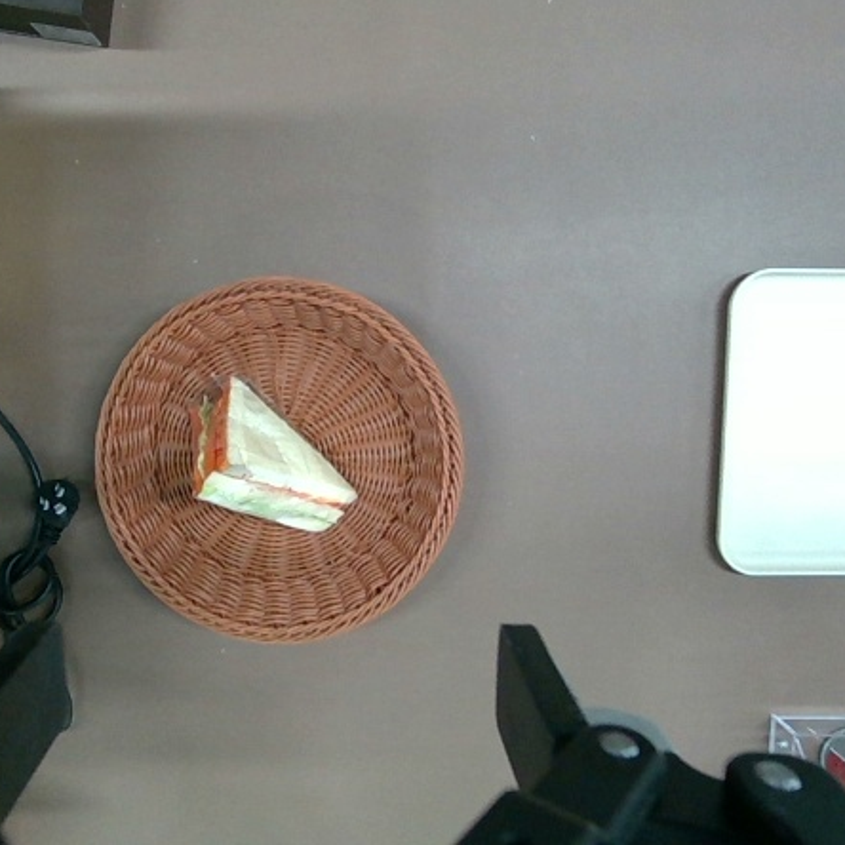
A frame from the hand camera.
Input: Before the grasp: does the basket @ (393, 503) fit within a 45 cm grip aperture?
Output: Yes
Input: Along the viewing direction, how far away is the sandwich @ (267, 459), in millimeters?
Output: I'd say 533 mm.
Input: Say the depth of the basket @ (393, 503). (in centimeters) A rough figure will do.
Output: Roughly 63 cm.
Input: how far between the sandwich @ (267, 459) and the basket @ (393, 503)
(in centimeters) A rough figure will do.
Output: Somewhere around 14 cm.
